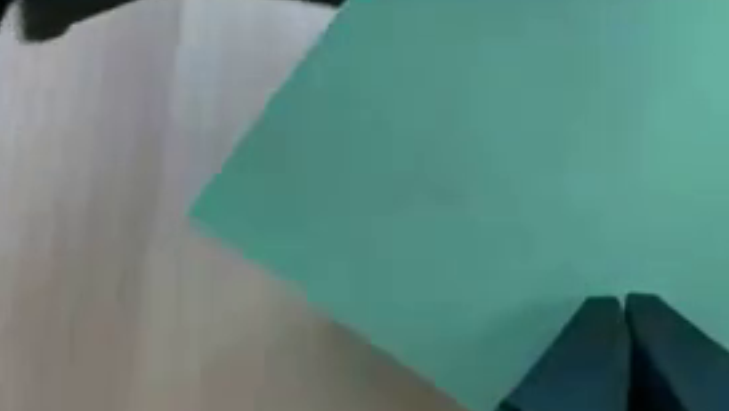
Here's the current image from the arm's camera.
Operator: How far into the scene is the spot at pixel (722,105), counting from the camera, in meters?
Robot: The camera is 0.109 meters from the spot at pixel (722,105).
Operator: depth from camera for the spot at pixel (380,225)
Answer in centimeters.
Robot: Maybe 11.5 centimeters.
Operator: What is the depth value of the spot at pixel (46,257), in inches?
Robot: Close to 6.2 inches.
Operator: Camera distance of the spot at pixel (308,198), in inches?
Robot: 4.6 inches or so.
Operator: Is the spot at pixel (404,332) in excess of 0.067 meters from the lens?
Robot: Yes.
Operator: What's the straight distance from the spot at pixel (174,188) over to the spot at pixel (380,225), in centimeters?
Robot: ~5.0 centimeters
